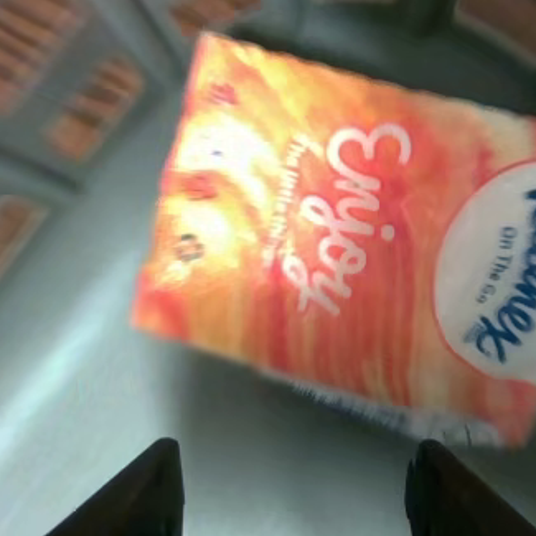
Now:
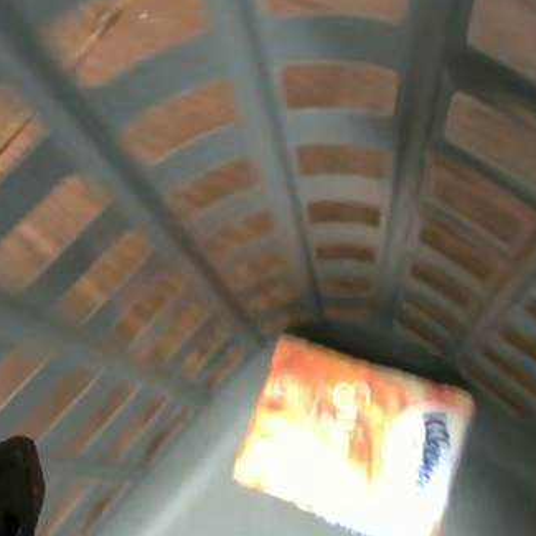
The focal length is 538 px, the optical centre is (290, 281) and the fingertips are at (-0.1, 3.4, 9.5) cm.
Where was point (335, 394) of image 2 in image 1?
[333, 157]
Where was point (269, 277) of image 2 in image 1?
out of view
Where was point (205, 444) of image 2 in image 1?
[78, 283]
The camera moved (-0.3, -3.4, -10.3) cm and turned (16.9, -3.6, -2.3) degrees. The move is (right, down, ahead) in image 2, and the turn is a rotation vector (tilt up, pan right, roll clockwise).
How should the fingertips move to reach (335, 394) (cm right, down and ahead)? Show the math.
Same point in image 1: (333, 157)
Lens distortion: small
Without the rotation = (333, 157) rotated by (-16.9, 3.6, 2.3) degrees = (368, 320)
Parallax in y = 320 - 394 = -74 px
Pixels from centre = 320 - 281 = 39 px
Depth = (focal length * move down - pixels from centre * move ahead) / parallax = (538 * (-3.4) - 39 * (-10.3)) / (-74) = (-1829.2 - (-401.7)) / (-74) = -1427.5 / (-74) = 19.3 cm
Right of the camera = (x - centre x) * depth / focal length = (335 - 290) * 19.3 / 538 = 1.6 cm
Down from the camera = (y - centre y) * depth / focal length = (394 - 281) * 19.3 / 538 = 4.1 cm
Offset = (right, down, depth) - fingertips = (1.6, 4.1, 19.3) - (-0.1, 3.4, 9.5) = (1.7, 0.7, 9.8) cm
Between the fingers? no
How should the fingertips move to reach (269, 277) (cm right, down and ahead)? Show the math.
Same point in image 1: out of view, so can't triangulate
Depth ~ 17.6 cm
Right of the camera = (x - centre x) * depth / focal length = (269 - 290) * 17.6 / 538 = -0.7 cm
Down from the camera = (y - centre y) * depth / focal length = (277 - 281) * 17.6 / 538 = -0.1 cm
Offset = (right, down, depth) - fingertips = (-0.7, -0.1, 17.6) - (-0.1, 3.4, 9.5) = (-0.6, -3.5, 8.1) cm
Between the fingers? no
